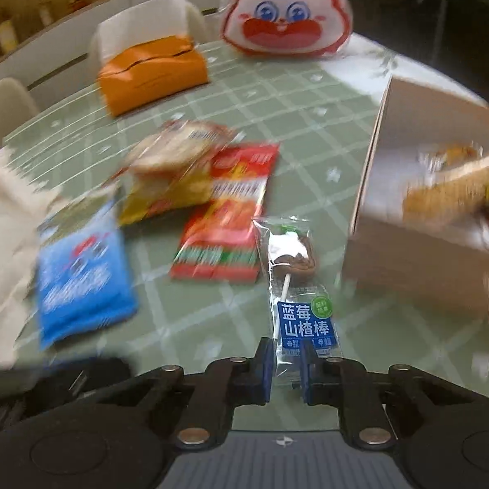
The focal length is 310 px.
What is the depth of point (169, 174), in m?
0.211
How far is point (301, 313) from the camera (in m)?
0.141
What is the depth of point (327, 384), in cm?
8.8
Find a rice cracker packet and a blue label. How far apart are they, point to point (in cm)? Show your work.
Rice cracker packet: pixel (217, 242), depth ≈ 21.6 cm
Blue label: pixel (299, 324), depth ≈ 13.7 cm
Offset in the image plane ≈ 7.0 cm
Depth offset = 21.6 - 13.7 = 7.9 cm
Straight-line distance = √(offset in the image plane² + depth offset²) = √(7.0² + 7.9²) = 10.6 cm
